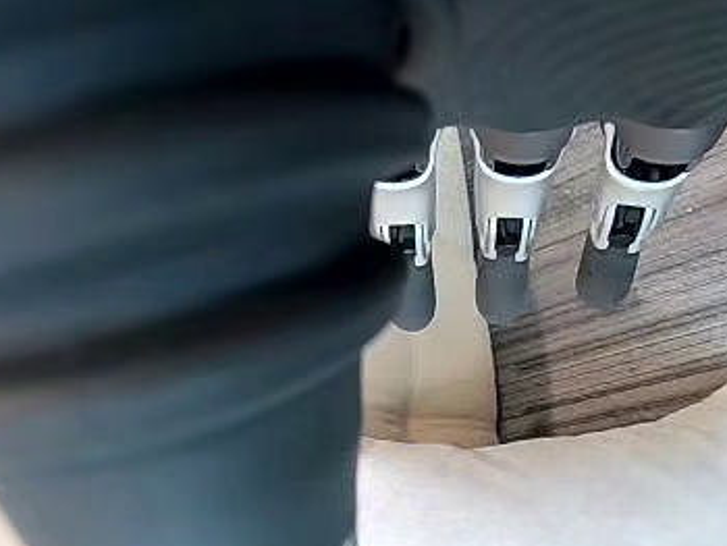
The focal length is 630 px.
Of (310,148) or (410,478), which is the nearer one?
(310,148)

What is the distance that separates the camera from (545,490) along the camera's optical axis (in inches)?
15.69

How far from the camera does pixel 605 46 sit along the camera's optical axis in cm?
7.6

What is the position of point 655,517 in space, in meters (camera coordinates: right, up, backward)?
(0.204, -0.170, -0.397)

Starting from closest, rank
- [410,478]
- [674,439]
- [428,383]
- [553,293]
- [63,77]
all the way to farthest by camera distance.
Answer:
[63,77], [410,478], [674,439], [428,383], [553,293]

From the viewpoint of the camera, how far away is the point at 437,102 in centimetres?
7.4

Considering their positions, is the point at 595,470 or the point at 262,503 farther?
the point at 595,470

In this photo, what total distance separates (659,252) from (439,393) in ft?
0.88

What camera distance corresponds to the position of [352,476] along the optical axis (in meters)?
0.07

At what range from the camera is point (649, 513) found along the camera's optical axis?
1.306ft

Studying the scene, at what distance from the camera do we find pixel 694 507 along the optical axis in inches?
16.34

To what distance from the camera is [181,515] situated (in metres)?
0.06

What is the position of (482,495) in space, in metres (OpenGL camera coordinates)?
(0.078, -0.145, -0.389)

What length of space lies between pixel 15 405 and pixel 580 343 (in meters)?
0.66

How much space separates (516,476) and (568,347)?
11.29 inches

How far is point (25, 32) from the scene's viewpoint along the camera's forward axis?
0.04 m

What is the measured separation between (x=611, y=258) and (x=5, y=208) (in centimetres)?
13.9

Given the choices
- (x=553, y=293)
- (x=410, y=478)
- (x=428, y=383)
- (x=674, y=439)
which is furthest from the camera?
(x=553, y=293)

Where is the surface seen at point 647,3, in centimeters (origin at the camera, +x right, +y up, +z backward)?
(3.1, 3.0, -7.0)

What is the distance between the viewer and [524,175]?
5.54 inches

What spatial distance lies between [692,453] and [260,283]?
50.2cm

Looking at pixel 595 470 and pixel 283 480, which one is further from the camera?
pixel 595 470
